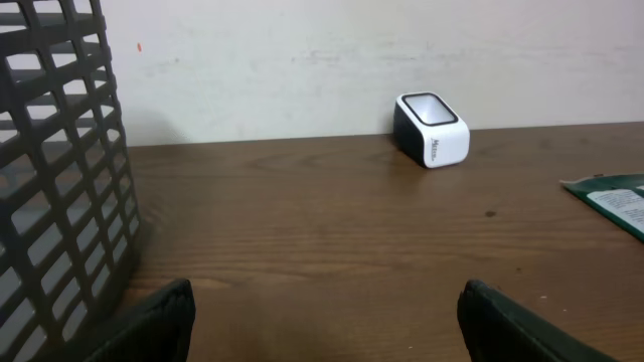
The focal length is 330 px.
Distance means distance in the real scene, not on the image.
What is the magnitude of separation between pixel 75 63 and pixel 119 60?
1.234 feet

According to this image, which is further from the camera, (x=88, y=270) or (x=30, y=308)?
(x=88, y=270)

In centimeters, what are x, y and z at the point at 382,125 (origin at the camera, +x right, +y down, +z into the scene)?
(11.4, -11.0, 63.9)

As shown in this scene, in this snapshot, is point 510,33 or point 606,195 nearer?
point 606,195

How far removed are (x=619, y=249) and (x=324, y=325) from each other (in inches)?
13.38

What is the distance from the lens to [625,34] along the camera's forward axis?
24.12 inches

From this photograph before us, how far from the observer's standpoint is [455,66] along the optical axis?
0.600m

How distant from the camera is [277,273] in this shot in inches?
12.91

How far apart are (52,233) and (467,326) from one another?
237 millimetres

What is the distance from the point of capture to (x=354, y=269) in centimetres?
33.2

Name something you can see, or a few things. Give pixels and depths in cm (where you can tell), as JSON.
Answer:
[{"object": "white barcode scanner", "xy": [433, 128], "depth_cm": 49.5}, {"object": "dark grey mesh basket", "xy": [60, 172]}]

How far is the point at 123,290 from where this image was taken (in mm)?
306

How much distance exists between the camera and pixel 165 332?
0.267 feet

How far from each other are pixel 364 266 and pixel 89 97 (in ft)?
0.908

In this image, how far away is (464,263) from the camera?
33.9 cm

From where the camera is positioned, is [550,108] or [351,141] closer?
[351,141]

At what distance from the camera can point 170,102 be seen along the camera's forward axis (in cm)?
56.6

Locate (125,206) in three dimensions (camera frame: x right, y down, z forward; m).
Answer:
(-0.183, 0.023, 0.299)
